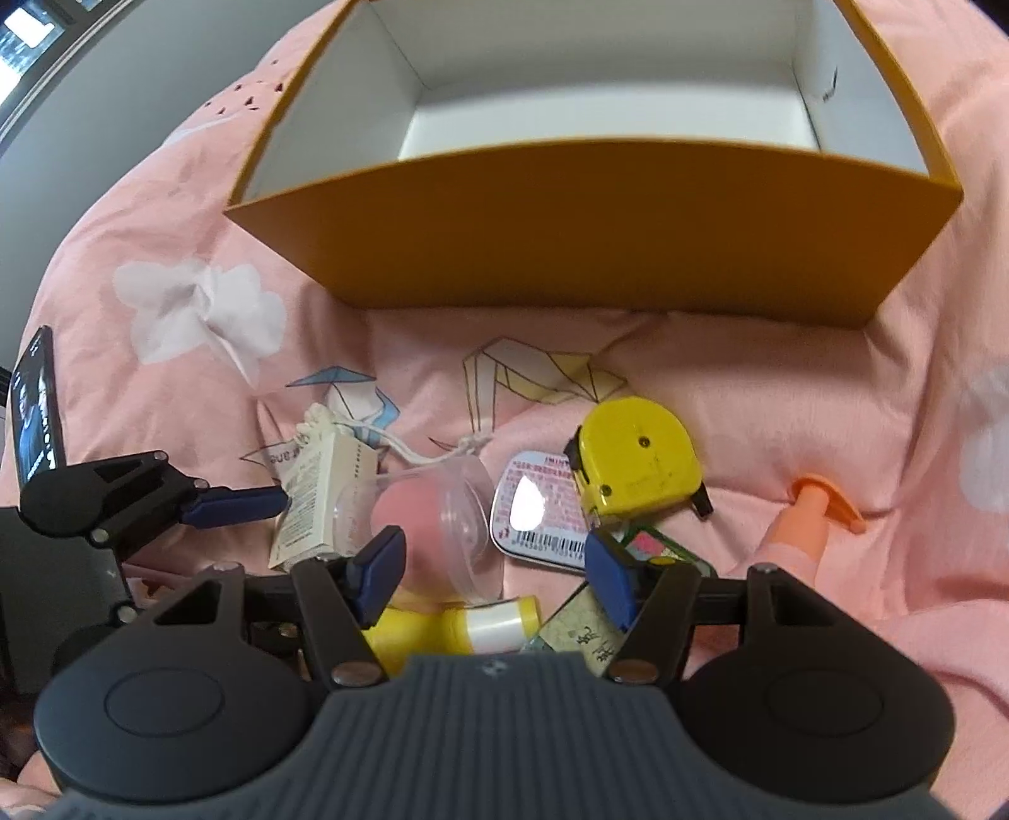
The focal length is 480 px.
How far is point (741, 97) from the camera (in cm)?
23.0
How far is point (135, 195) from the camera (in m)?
0.267
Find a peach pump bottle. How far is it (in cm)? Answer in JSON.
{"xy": [802, 524], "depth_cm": 15.9}
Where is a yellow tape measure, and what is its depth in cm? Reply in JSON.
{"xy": [636, 467], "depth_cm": 18.7}
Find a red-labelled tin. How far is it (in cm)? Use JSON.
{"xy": [537, 504], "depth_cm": 21.0}
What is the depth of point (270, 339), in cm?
25.9
